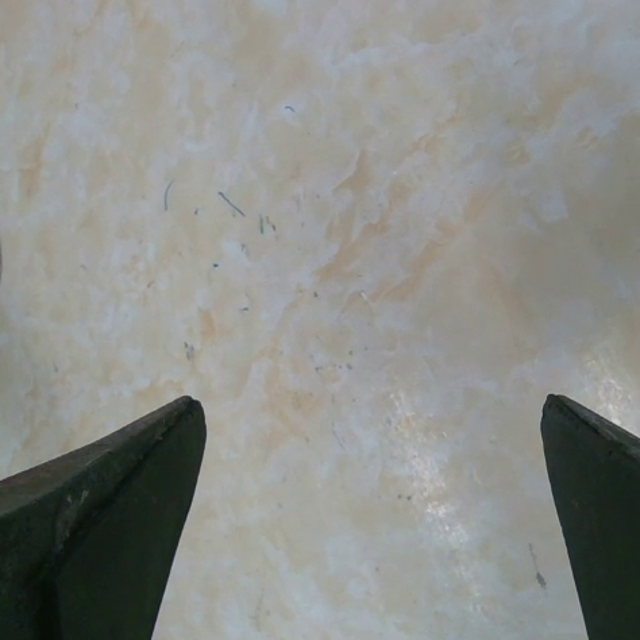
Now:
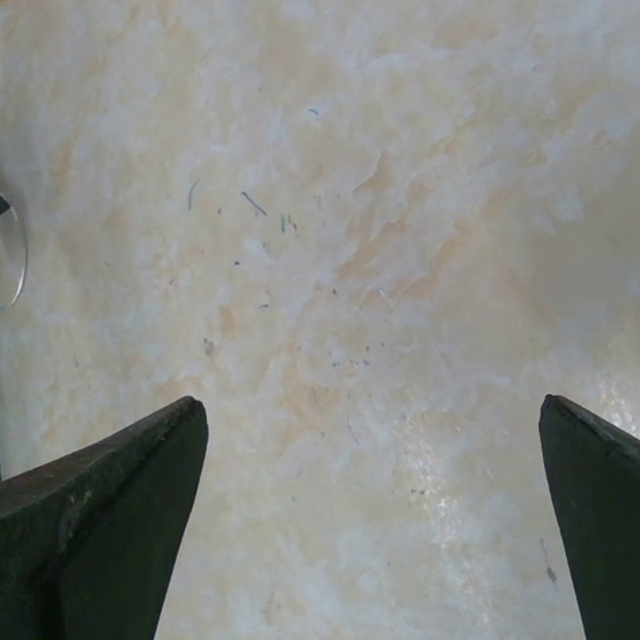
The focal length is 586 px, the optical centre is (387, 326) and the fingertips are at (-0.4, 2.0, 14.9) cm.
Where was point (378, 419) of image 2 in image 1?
[363, 424]
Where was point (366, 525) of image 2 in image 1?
[353, 530]
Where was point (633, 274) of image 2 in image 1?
[621, 276]
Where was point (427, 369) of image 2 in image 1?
[411, 373]
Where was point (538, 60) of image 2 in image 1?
[519, 54]
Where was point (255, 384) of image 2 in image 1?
[238, 388]
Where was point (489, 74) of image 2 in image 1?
[470, 69]
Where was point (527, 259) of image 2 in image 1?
[512, 261]
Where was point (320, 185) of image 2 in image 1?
[298, 185]
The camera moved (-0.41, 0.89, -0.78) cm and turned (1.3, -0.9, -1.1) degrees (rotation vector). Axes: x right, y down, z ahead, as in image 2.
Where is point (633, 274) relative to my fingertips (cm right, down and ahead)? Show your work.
Match in image 1: (621, 276)
Lens distortion: small
Without the rotation = (621, 276) rotated by (-1.3, 0.9, 1.1) degrees = (632, 294)
Disparity in y = 294 - 274 = 20 px
Pixels from centre = 294 - 326 = -32 px
Depth = (focal length × move down - pixels from centre × move ahead) / disparity = (586 × 0.89 - (-32) × (-0.78)) / 20 = (521.54 - 24.96) / 20 = 496.58 / 20 = 24.8 cm
Right of the camera = (x - centre x) × depth / focal length = (633 - 387) × 24.8 / 586 = 10.4 cm
Down from the camera = (y - centre y) × depth / focal length = (274 - 326) × 24.8 / 586 = -2.2 cm
Offset = (right, down, depth) - fingertips = (10.4, -2.2, 24.8) - (-0.4, 2.0, 14.9) = (10.8, -4.2, 9.9) cm
Would the fingertips close on that exact spot? no
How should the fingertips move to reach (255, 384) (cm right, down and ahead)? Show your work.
Match in image 1: (238, 388)
Lens distortion: small, but the shift is too small to rely on once the turn is undone
Depth ≈ 36.7 cm
Right of the camera = (x - centre x) × depth / focal length = (255 - 387) × 36.7 / 586 = -8.3 cm
Down from the camera = (y - centre y) × depth / focal length = (384 - 326) × 36.7 / 586 = 3.6 cm
Offset = (right, down, depth) - fingertips = (-8.3, 3.6, 36.7) - (-0.4, 2.0, 14.9) = (-7.9, 1.6, 21.8) cm
Would the fingertips close on that exact spot? no
